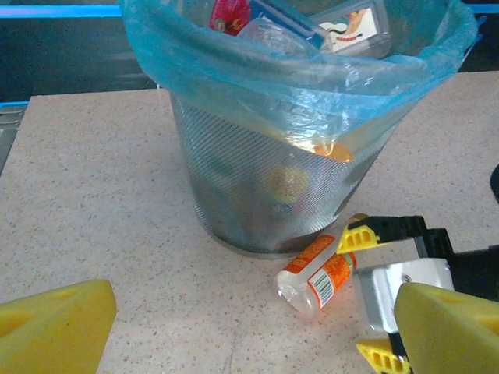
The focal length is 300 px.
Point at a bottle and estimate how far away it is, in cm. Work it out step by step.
Pixel: (316, 274)
Edges: (302, 251), (337, 289)
Apparent size = √((337 − 302)² + (289 − 251)²) = 52 px
True size ≈ 5.5 cm
Depth = focal length × true size ÷ apparent size = 300 × 5.5 ÷ 52 = 31.7 cm
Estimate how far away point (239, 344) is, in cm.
33.0
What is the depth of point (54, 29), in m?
0.498
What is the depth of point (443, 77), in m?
0.200
